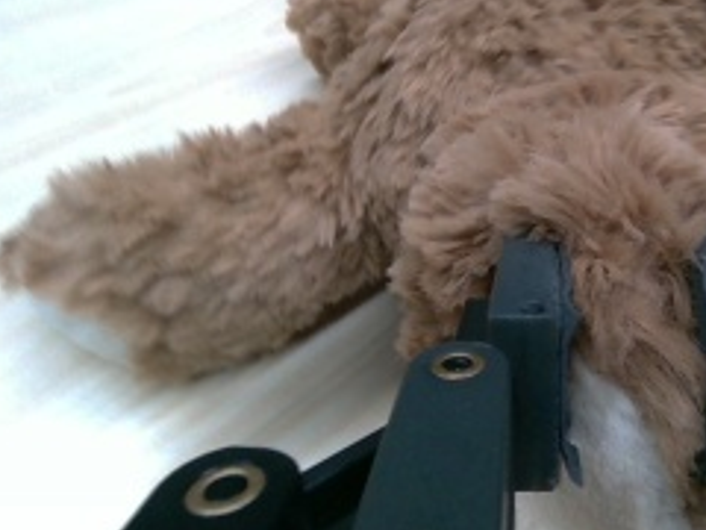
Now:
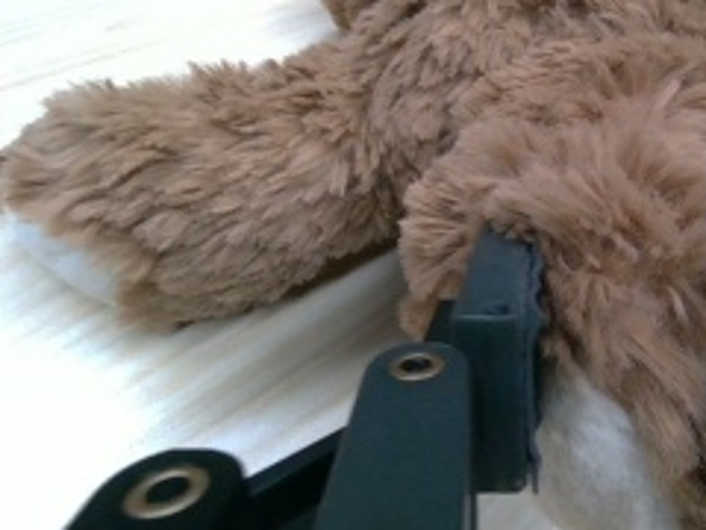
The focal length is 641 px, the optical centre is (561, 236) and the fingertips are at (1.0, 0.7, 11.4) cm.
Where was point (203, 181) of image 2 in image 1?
[201, 246]
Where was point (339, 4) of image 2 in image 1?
[317, 54]
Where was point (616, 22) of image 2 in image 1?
[570, 66]
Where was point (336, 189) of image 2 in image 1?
[325, 241]
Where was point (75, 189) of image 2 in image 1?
[83, 266]
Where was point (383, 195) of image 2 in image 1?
[371, 241]
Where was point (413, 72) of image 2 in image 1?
[386, 127]
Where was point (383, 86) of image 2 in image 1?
[361, 140]
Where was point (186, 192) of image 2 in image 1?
[186, 258]
